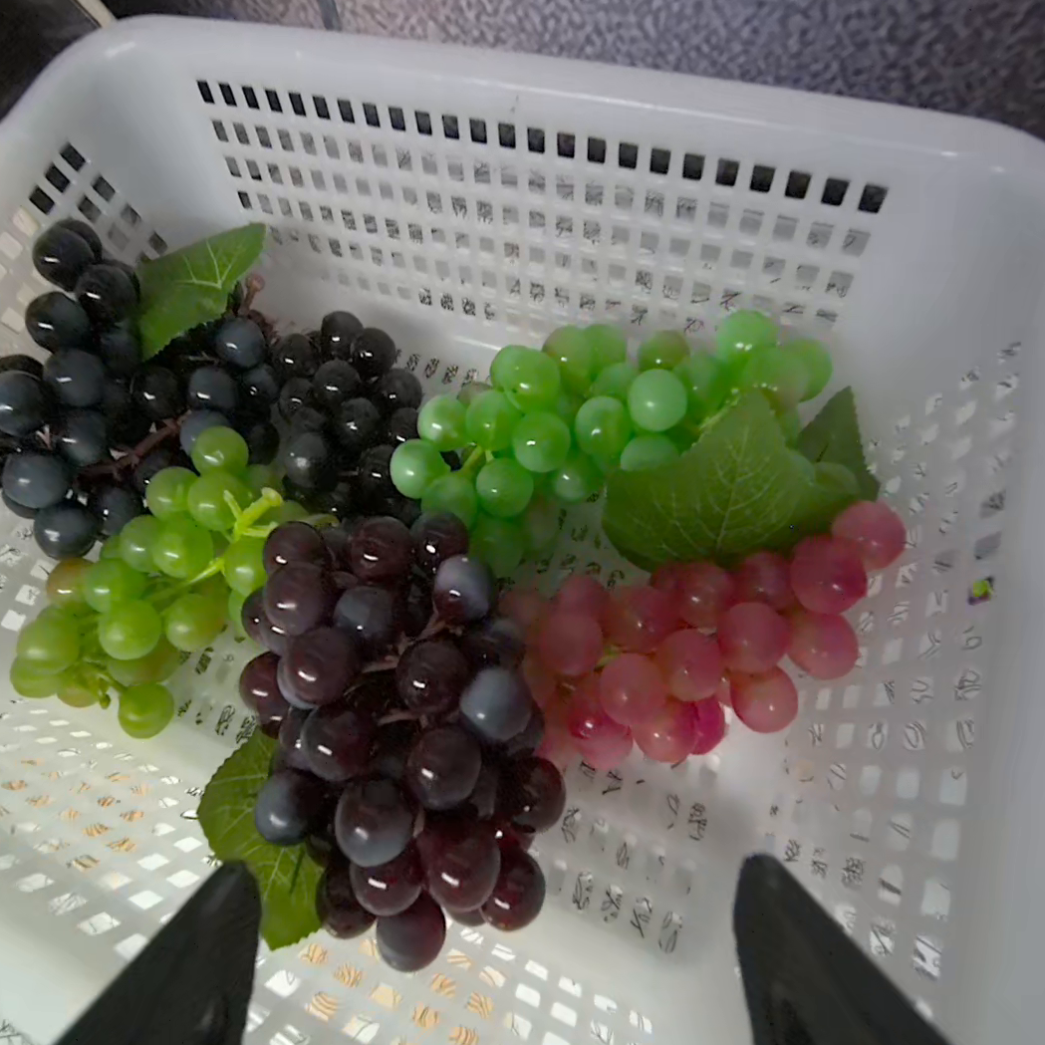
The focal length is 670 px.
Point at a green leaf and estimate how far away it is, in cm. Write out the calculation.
Pixel: (283, 868)
Opposite edges: (229, 757), (297, 940)
Size in pixels = √((297 − 229)² + (940 − 757)²) = 195 px
Actual size ≈ 5.2 cm
Depth = focal length × actual size / size in pixels = 670 × 5.2 / 195 = 17.9 cm
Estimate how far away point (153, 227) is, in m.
0.284
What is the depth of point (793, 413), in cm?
21.1
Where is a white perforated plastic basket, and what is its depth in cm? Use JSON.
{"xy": [482, 199], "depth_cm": 25.4}
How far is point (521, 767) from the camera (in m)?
0.176
